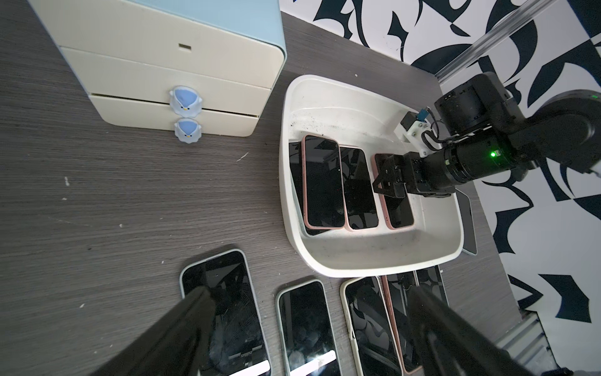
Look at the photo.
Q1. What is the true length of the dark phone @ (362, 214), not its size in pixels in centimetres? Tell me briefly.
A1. I make the dark phone @ (362, 214) about 14.4 centimetres.

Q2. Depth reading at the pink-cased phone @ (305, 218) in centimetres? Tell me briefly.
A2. 31.5 centimetres.

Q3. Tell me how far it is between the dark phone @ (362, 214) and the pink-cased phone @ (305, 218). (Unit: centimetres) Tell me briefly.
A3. Looks like 11.4 centimetres.

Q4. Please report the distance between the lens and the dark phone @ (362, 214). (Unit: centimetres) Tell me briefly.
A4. Close to 37.1 centimetres.

